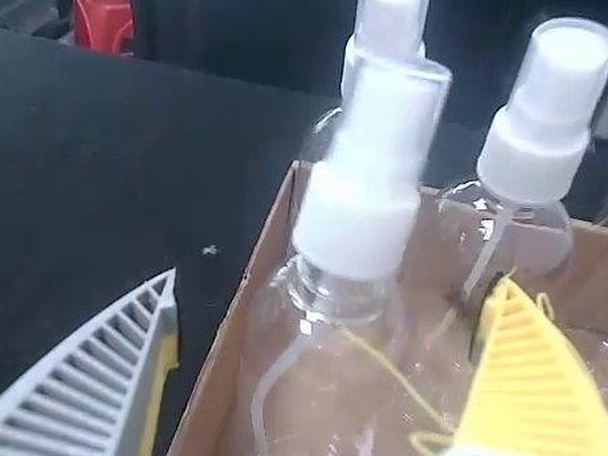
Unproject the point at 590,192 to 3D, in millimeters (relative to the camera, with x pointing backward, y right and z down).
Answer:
(-363, 164, -21)

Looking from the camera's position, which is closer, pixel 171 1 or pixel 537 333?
pixel 537 333

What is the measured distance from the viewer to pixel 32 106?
0.37 meters

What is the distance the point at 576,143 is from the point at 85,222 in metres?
0.23

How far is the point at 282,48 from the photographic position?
539 millimetres

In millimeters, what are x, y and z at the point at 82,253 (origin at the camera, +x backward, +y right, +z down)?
(-277, -104, 12)

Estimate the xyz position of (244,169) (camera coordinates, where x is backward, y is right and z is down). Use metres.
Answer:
(-0.341, -0.034, -0.034)

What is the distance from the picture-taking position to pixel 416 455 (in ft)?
0.73

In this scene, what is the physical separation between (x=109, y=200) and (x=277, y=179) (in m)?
0.09

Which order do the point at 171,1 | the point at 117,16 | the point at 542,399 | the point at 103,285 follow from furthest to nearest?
the point at 117,16, the point at 171,1, the point at 103,285, the point at 542,399

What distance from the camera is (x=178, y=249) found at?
0.940 feet

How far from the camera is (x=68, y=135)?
1.143 ft

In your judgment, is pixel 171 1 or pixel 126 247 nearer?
pixel 126 247

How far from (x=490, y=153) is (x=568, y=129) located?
2.1cm

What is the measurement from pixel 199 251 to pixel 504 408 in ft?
0.69

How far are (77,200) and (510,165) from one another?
0.23 meters

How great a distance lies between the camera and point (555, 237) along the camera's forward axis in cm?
16.6

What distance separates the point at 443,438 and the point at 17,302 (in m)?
0.18

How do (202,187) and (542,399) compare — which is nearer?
(542,399)

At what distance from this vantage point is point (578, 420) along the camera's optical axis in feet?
0.29

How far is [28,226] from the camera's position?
0.29 meters

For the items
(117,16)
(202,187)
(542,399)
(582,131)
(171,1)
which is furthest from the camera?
(117,16)

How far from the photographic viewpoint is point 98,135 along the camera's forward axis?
1.153 ft
